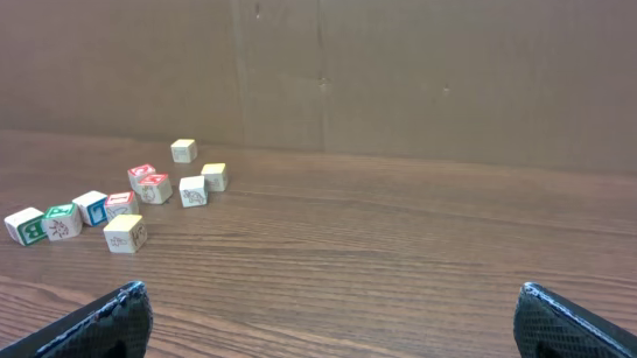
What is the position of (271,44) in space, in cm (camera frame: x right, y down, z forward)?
(-7.5, -21.4, 59.7)

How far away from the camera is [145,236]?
44.1cm

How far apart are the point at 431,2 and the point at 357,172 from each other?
26.1 centimetres

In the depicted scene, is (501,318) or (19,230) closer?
(501,318)

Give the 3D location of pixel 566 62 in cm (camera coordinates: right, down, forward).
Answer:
(33.6, -15.8, 49.2)

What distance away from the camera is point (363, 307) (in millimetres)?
338

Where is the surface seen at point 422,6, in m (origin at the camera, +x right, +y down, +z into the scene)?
(0.145, -0.240, 0.512)

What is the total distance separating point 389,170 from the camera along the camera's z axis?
57.7 centimetres

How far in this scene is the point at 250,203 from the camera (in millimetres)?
507

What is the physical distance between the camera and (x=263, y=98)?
642mm

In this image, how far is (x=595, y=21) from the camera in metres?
0.462

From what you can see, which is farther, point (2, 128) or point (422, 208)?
point (2, 128)

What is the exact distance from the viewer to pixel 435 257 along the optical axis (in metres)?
0.393

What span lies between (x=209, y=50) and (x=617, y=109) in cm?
62.1

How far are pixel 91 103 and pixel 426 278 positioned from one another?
735 millimetres

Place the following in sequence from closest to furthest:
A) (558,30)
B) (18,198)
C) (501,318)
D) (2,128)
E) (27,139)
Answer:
(501,318)
(558,30)
(18,198)
(27,139)
(2,128)

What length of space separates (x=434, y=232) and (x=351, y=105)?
0.856 feet

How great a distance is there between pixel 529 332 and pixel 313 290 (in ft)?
0.937

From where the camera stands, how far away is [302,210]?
0.487m

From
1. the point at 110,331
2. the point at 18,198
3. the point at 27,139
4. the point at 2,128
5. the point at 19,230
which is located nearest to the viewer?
the point at 110,331

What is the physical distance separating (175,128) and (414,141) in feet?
1.466

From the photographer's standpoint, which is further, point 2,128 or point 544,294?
point 2,128

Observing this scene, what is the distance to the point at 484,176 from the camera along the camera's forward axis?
54.9 centimetres
